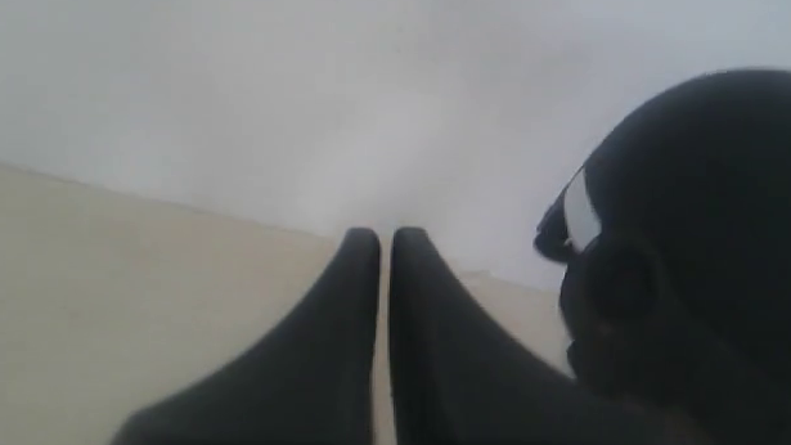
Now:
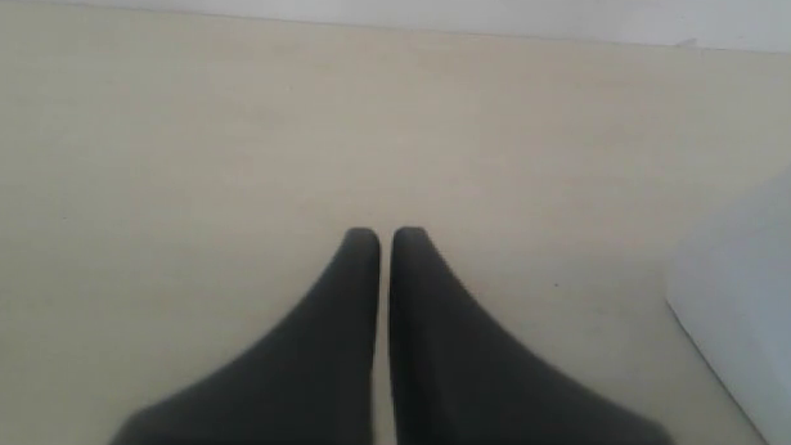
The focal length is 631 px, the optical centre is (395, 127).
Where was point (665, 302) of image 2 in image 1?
out of view
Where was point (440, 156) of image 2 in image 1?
hidden
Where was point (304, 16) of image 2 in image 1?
[153, 204]
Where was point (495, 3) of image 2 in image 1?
[333, 223]
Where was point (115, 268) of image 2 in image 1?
out of view
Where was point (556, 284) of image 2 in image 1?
out of view
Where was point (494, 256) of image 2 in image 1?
out of view
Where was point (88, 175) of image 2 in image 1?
out of view
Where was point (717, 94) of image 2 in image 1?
hidden
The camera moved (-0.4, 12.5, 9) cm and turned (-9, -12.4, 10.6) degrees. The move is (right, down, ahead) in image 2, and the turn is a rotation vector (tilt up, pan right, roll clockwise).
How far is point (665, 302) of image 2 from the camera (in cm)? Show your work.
Same point in image 1: out of view, so can't triangulate
Depth by eye ≈ 37.9 cm
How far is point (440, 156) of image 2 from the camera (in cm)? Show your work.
Same point in image 1: hidden, so can't triangulate
Depth by eye ≈ 49.0 cm
